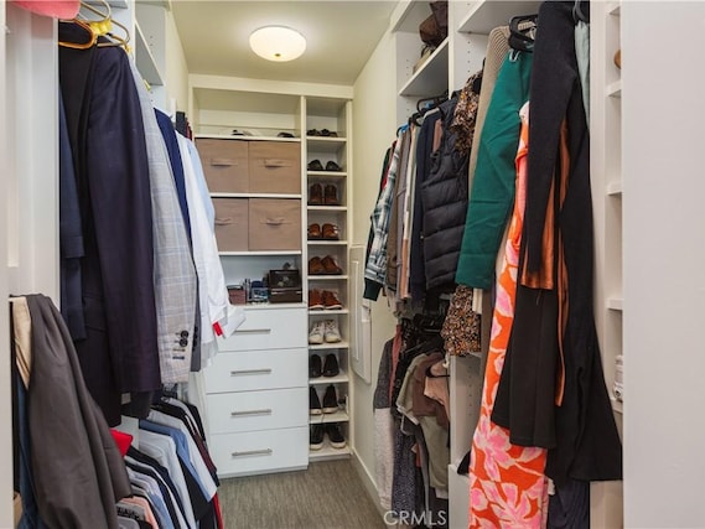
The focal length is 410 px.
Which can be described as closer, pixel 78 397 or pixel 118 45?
pixel 78 397

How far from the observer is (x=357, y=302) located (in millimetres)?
2493

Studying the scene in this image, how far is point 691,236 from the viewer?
0.35 metres

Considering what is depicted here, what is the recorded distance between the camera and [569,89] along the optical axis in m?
0.79

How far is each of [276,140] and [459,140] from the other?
1.68m

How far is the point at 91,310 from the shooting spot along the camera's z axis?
81 centimetres

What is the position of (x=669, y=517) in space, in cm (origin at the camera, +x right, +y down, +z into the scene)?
(29, 23, 38)

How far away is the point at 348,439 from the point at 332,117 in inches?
90.3

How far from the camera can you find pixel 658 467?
15.4 inches

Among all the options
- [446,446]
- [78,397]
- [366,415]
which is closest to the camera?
[78,397]

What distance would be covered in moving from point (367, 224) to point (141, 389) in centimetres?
173

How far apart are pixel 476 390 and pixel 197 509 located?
0.92 metres

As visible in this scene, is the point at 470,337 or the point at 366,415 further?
the point at 366,415

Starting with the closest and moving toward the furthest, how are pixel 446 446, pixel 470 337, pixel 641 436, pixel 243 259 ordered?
pixel 641 436 → pixel 470 337 → pixel 446 446 → pixel 243 259

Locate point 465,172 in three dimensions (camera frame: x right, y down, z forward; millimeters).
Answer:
(313, -255, 1151)

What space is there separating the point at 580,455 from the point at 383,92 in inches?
72.8

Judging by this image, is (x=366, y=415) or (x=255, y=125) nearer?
(x=366, y=415)

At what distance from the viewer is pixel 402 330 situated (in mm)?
1747

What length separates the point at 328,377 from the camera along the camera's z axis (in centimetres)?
279

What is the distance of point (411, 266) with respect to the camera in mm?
1327

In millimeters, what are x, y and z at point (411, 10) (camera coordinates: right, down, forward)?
(257, -1097, 1785)

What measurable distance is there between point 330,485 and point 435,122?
2.07m

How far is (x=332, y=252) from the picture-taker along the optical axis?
3.00m
